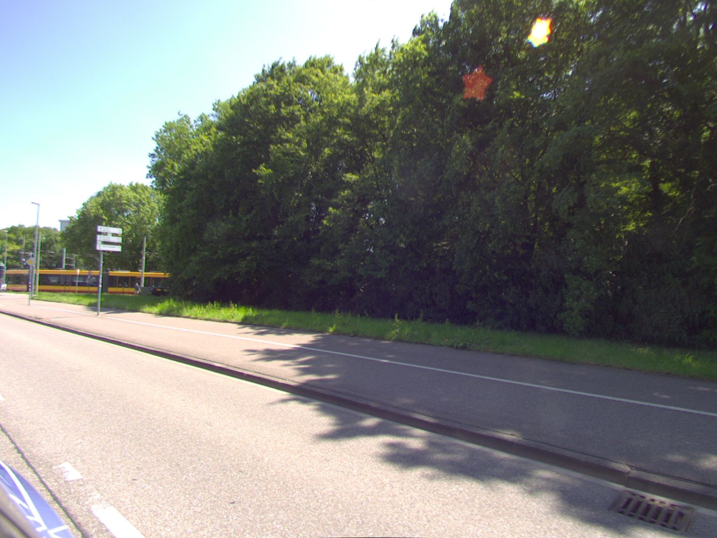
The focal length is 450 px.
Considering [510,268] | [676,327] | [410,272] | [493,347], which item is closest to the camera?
[493,347]

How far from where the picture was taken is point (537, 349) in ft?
30.5

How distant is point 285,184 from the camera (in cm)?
2908

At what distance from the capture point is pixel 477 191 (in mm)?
16693

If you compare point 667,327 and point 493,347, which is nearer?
point 493,347

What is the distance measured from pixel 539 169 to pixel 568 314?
164 inches

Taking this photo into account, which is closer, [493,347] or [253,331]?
[493,347]

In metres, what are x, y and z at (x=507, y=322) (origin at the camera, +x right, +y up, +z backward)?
(5.23, -1.81, -15.48)

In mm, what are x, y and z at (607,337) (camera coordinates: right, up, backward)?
(7730, -2080, -13578)

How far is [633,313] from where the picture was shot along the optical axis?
499 inches

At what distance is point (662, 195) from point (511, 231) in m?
7.26

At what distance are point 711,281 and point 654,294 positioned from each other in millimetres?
1520

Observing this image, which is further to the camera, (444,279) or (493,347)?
(444,279)

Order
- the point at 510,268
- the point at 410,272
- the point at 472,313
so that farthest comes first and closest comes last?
the point at 410,272
the point at 472,313
the point at 510,268

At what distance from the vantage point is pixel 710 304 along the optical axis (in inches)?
433

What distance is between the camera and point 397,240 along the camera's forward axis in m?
19.8

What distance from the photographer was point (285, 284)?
29077 millimetres

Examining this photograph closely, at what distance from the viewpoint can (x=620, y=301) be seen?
1325 centimetres

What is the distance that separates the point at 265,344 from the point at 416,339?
3942mm

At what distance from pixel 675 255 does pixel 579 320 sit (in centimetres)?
382

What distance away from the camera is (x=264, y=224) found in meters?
30.5

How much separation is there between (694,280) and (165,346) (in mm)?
14315

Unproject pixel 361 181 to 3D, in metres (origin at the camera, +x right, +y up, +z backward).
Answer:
(0.19, 4.08, -21.46)
